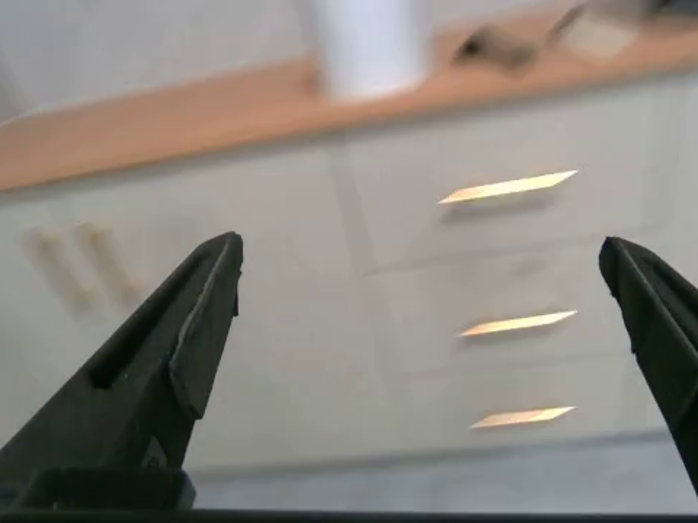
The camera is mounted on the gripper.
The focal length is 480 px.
Is the drawers at x=509, y=189 less than 34 centimeters from the camera? no
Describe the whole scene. A pale cabinet with a wooden top stands against a light wall, with a pair of doors on the left and a stack of three drawers on the right. A white object and some blurry dark and pale items sit on top. Dark gripper fingers reach in from both sides of the view.
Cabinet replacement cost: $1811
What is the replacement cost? The replacement cost is $1811.
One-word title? Cabinet
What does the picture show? It shows a blurry view of a pale cabinet with drawers and a wooden top, seen between two dark gripper fingers.
Tell me the distance from the camera to the point at x=503, y=50. Report lengths in cm. around 65.2 centimeters
Tell me how far into the scene the point at x=361, y=42 sits, measured from the camera. Report lengths in cm. around 55.9 centimeters
